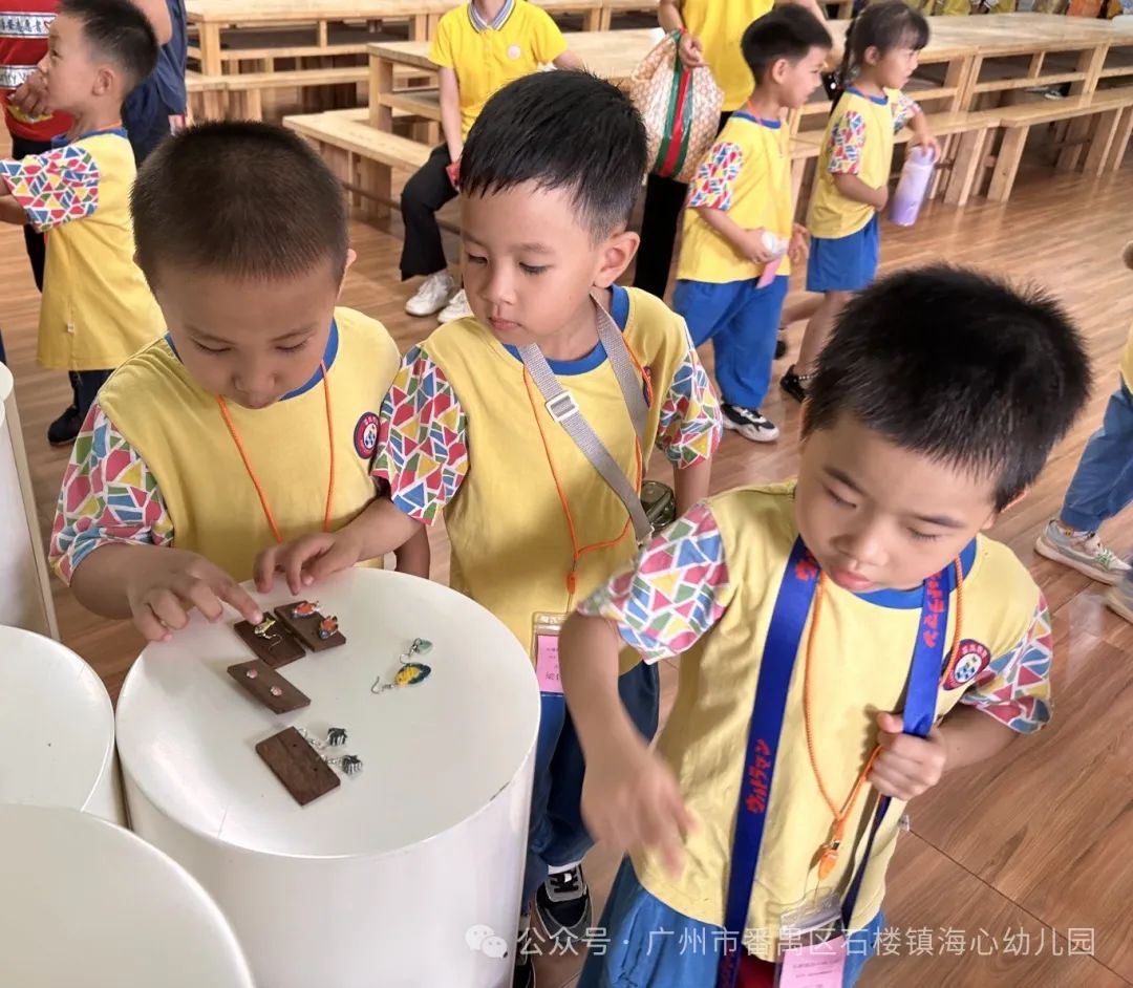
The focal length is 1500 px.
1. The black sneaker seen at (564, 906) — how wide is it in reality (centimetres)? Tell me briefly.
I'd estimate 8 centimeters.
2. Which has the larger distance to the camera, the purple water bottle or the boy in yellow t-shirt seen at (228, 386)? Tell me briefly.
The purple water bottle is more distant.
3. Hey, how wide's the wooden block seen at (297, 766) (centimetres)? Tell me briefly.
Roughly 3 centimeters.
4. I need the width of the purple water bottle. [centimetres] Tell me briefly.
6 centimeters, roughly.
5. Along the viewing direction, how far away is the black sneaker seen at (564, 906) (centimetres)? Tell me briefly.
The depth is 163 centimeters.
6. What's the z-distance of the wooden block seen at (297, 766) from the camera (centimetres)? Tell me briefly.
I'd say 110 centimeters.
